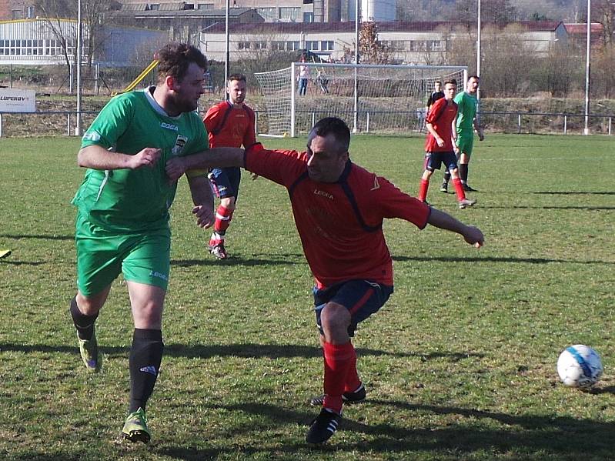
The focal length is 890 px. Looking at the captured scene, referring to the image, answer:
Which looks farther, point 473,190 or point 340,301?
point 473,190

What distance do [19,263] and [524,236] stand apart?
581cm

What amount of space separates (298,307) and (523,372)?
2.21 m

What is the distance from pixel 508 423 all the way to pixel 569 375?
0.73m

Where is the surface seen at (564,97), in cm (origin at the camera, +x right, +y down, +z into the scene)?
(1366, -708, 4740)

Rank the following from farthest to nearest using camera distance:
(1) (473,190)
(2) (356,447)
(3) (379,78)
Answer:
(3) (379,78) > (1) (473,190) > (2) (356,447)

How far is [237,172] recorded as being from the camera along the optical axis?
9321 mm

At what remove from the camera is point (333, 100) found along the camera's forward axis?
115 feet

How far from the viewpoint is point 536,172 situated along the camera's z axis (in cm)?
1925

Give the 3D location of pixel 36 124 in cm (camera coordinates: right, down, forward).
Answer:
(-1122, -440, 3694)

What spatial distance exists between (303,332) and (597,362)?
6.86ft

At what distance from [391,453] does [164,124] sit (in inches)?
76.3

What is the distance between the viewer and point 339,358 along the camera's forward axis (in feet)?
14.4

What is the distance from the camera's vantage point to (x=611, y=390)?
198 inches

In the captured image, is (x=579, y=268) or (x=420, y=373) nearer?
(x=420, y=373)

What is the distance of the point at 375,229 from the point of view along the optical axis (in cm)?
449

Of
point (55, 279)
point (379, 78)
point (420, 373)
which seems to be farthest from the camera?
point (379, 78)

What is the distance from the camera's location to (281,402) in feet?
15.8

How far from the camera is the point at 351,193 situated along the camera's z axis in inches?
170

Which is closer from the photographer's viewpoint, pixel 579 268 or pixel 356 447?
pixel 356 447

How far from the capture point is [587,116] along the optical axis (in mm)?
37651

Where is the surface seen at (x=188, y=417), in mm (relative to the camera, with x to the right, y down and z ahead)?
(-607, 952, 4539)

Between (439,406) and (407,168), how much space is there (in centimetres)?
1546
